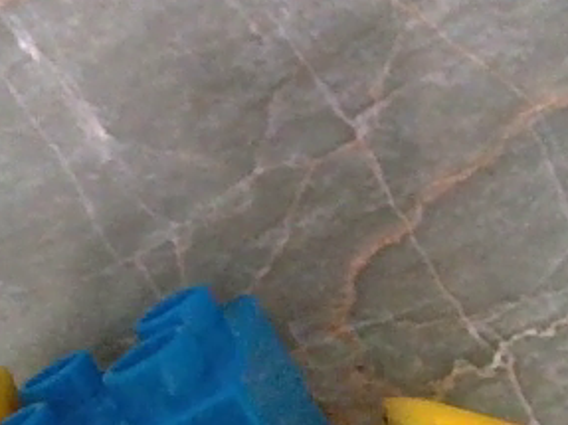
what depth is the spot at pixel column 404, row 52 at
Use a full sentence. Seen from the camera, the spot at pixel column 404, row 52 lies at a depth of 96mm.
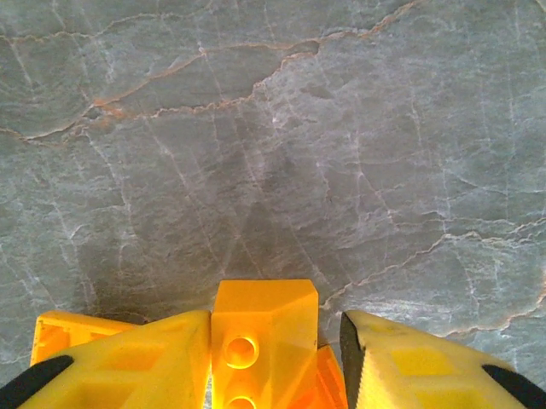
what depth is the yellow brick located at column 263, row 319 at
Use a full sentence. Seen from the camera, the yellow brick located at column 263, row 319 lies at a depth of 87mm.
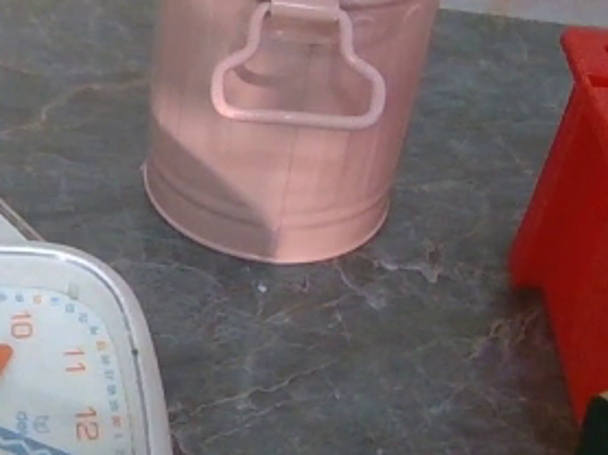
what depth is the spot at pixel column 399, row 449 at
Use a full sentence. Seen from the camera, the spot at pixel column 399, row 449 lies at a depth of 246mm.
